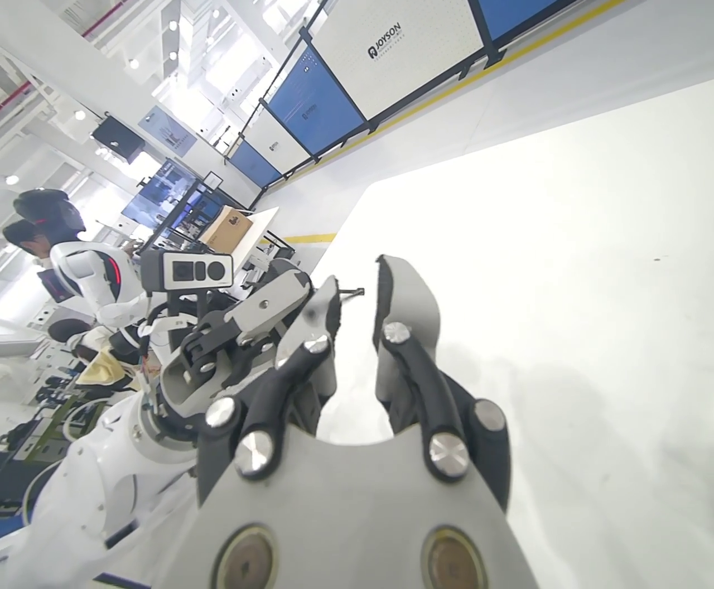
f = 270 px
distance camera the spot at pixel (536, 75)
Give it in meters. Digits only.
1.471
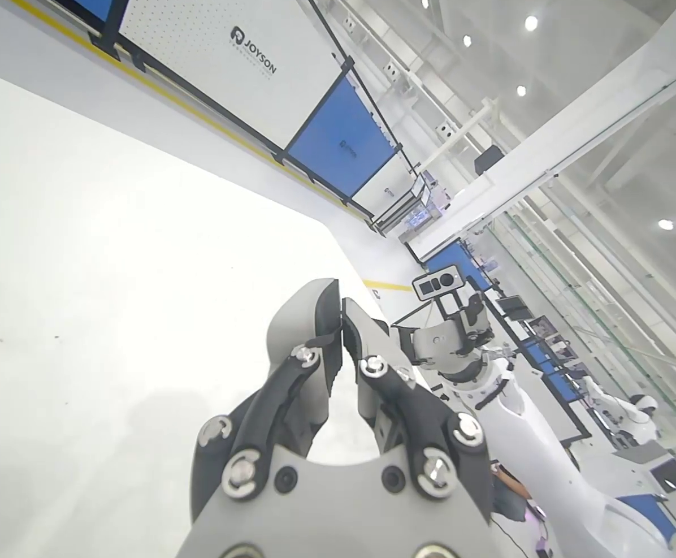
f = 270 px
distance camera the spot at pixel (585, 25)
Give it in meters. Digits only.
2.492
